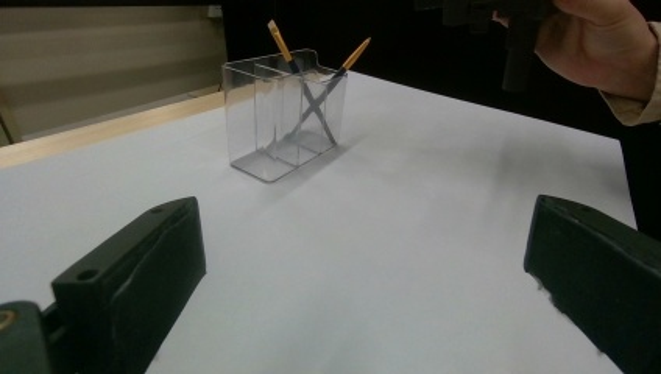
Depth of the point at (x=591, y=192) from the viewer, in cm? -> around 37.4 cm
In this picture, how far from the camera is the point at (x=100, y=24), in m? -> around 1.267 m
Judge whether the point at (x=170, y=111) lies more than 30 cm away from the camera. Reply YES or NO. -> YES
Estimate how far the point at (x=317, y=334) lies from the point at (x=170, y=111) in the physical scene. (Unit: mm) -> around 426 mm
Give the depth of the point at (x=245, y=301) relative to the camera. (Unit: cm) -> around 20.9 cm
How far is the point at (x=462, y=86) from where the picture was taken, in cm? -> around 99.1 cm
